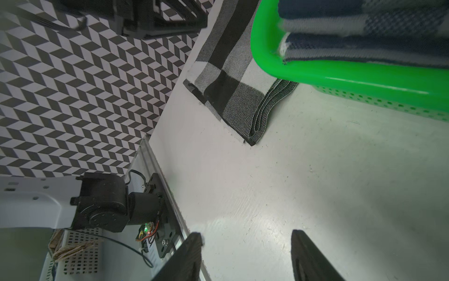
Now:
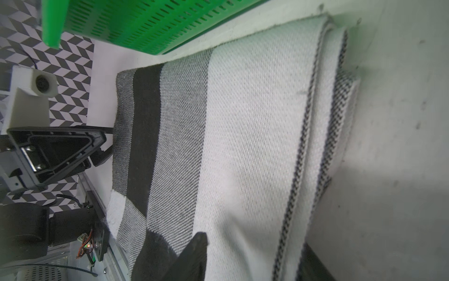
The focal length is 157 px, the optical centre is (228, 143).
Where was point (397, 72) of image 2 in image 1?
out of view
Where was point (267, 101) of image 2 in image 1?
out of view
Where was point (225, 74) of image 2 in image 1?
out of view
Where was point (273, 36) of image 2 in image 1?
out of view
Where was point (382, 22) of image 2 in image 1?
out of view
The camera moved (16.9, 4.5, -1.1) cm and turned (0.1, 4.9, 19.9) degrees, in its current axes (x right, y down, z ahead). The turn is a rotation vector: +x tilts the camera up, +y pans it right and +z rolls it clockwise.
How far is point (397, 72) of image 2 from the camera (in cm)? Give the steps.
Match in image 1: out of view, so can't triangulate
Depth by eye ≈ 7.5 cm
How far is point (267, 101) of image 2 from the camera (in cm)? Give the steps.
Match in image 1: out of view, so can't triangulate
Depth by eye ≈ 8.3 cm
